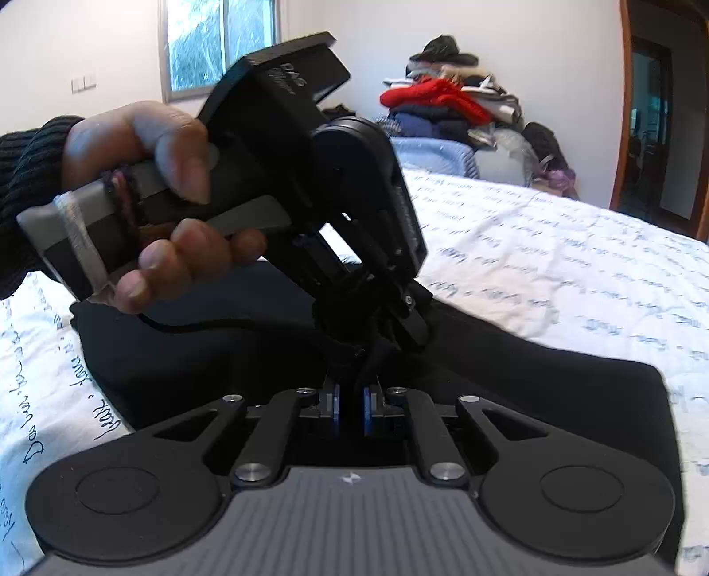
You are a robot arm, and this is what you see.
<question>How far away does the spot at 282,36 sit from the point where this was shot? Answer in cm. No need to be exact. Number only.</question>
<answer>221</answer>
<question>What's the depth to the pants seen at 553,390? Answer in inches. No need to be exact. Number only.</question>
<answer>8</answer>
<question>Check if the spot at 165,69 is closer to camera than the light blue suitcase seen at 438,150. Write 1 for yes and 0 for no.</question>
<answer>0</answer>
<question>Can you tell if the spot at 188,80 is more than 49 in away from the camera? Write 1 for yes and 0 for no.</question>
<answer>1</answer>
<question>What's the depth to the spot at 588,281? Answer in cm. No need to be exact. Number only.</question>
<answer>32</answer>
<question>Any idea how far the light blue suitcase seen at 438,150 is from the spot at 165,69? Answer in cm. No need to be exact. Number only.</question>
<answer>197</answer>
